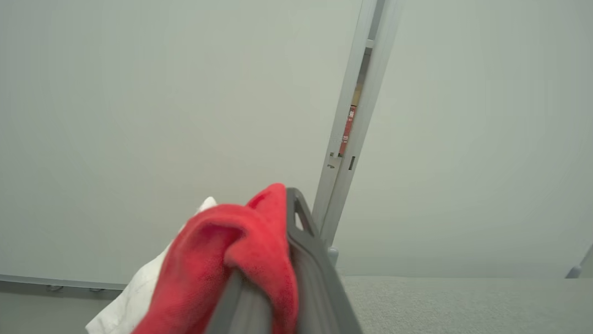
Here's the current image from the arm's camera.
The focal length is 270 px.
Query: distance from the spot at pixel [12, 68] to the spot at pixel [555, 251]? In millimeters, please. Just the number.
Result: 1561
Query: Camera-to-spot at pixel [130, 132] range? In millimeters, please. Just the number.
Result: 547
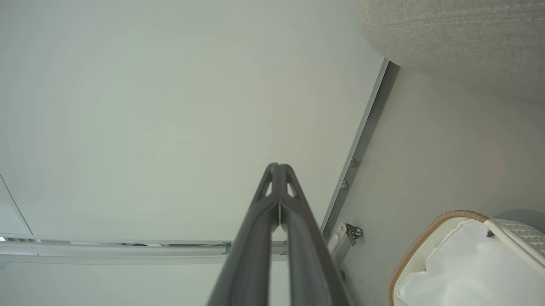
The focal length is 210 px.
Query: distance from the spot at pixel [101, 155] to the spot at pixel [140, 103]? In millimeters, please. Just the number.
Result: 227
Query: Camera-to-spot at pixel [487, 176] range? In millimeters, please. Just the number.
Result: 397
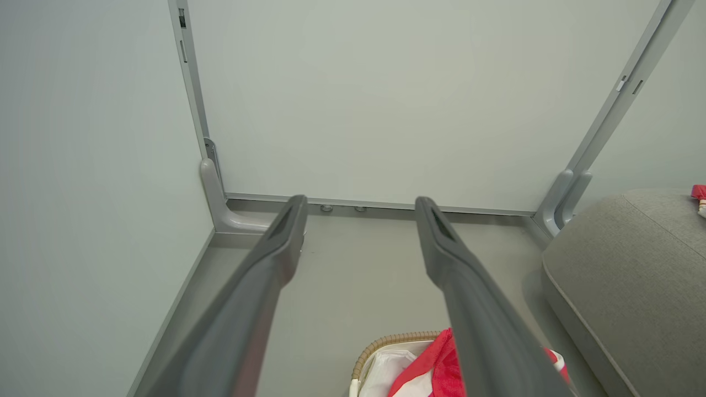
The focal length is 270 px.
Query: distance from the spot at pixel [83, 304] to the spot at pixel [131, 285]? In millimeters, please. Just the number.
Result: 78
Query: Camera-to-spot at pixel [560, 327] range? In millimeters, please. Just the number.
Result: 589
